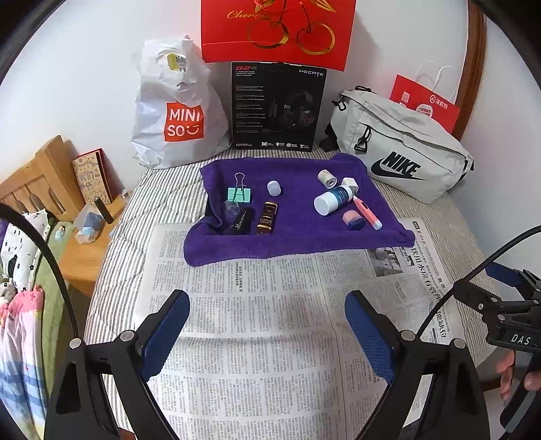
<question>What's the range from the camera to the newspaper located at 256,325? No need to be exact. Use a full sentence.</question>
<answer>The newspaper located at 256,325 lies at roughly 25 cm from the camera.</answer>
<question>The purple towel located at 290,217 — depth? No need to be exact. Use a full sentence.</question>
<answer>The purple towel located at 290,217 has a depth from the camera of 36 cm.</answer>
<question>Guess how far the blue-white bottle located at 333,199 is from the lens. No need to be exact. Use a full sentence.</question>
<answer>From where the picture was taken, the blue-white bottle located at 333,199 is about 35 cm away.</answer>
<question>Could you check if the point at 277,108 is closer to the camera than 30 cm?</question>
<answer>nope</answer>
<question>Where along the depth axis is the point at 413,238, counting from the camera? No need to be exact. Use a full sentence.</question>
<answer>The point at 413,238 lies at roughly 33 cm from the camera.</answer>
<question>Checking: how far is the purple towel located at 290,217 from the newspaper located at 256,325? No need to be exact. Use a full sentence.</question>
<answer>In the real scene, the purple towel located at 290,217 and the newspaper located at 256,325 are separated by 19 cm, point to point.</answer>
